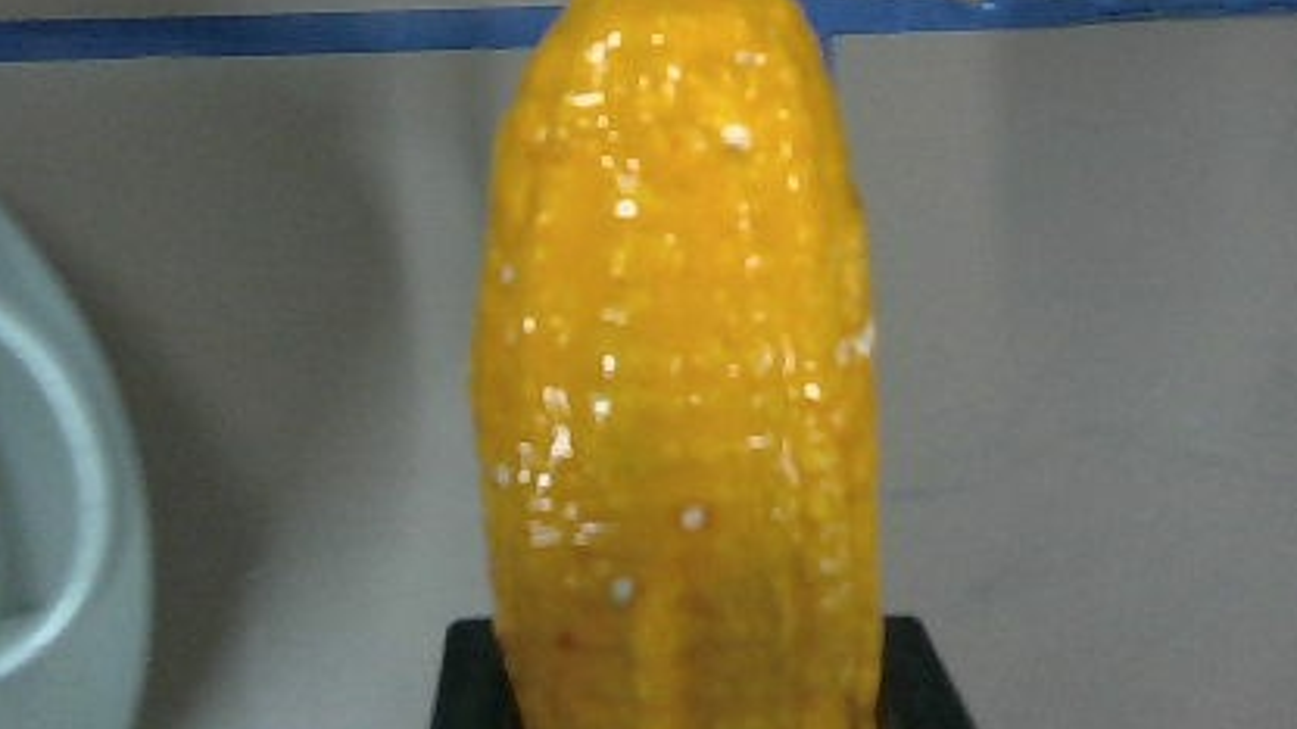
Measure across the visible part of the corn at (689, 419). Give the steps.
Real size ≈ 4.0 cm
Endpoints: (478, 426), (871, 414)
Size in the image = √((871 − 478)² + (426 − 414)²) = 393 px
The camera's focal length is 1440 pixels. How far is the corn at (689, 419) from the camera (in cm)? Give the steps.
Depth = focal length × real size / size in the image = 1440 × 4.0 / 393 = 14.7 cm
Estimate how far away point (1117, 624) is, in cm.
35.2
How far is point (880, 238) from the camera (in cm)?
34.7
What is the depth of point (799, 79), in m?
0.150
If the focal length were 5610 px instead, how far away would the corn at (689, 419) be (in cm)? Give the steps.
Depth = focal length × real size / size in the image = 5610 × 4.0 / 393 = 57.1 cm
